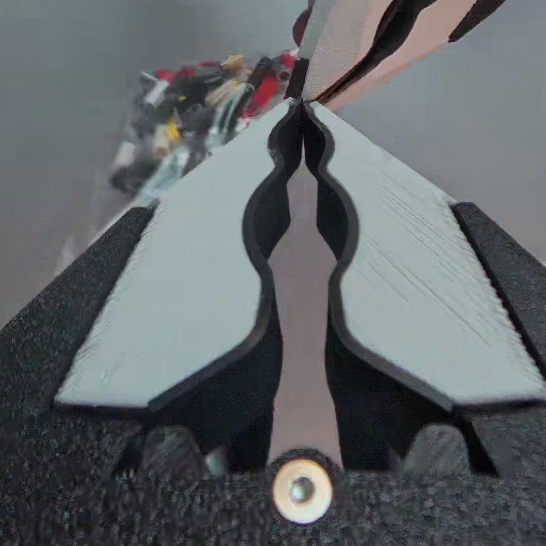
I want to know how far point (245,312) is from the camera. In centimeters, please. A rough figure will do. Roughly 8cm.
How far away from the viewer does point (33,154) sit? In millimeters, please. Roughly 253mm.
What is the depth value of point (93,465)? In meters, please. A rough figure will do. Roughly 0.07m.
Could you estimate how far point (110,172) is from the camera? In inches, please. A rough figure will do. Roughly 11in.
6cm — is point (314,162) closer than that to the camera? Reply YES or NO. NO.
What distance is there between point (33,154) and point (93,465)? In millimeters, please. Roughly 226mm.
